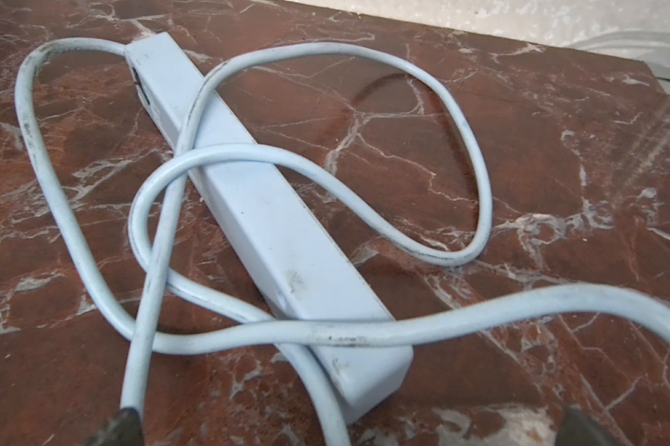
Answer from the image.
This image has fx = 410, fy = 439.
1. how far forward must the claw go to be level with the white adapter at x=305, y=275
A: 97 millimeters B: 151 millimeters C: 41 millimeters D: 63 millimeters
D
2. How far left or right should I steer the arm to line up with the white adapter at x=305, y=275?
Left by 17 millimeters.
